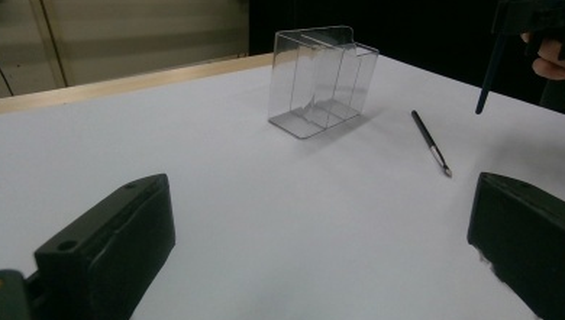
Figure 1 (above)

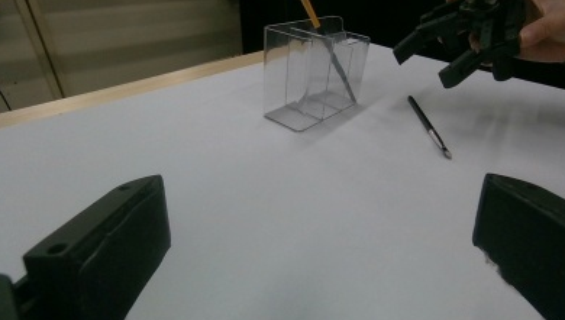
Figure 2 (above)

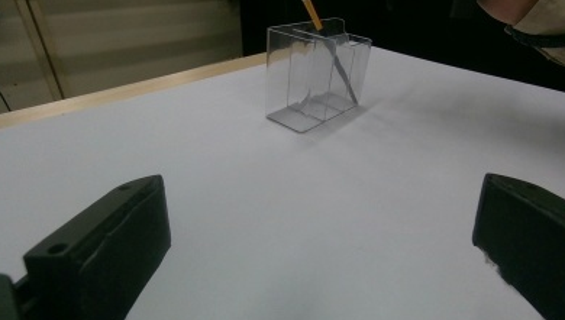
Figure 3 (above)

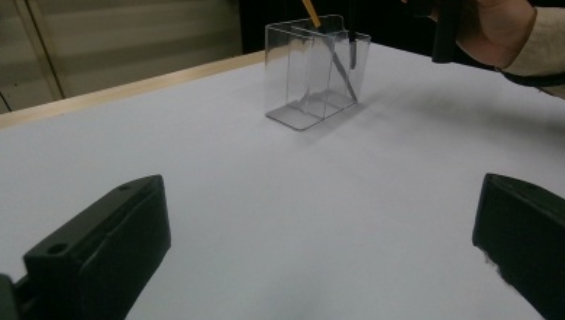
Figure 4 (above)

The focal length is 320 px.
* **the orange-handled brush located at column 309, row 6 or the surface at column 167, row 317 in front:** the surface at column 167, row 317
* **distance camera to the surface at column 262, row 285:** 18.8 centimeters
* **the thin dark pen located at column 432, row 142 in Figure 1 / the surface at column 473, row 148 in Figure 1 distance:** 6.1 centimeters
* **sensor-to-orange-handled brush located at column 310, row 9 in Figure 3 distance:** 35.9 centimeters
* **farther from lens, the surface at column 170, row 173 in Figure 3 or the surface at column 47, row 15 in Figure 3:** the surface at column 47, row 15 in Figure 3
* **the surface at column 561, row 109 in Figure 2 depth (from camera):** 45.1 centimeters
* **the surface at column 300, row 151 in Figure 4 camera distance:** 31.4 centimeters
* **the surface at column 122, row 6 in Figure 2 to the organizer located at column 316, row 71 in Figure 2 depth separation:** 105.2 centimeters
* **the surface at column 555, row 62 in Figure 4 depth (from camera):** 32.0 centimeters
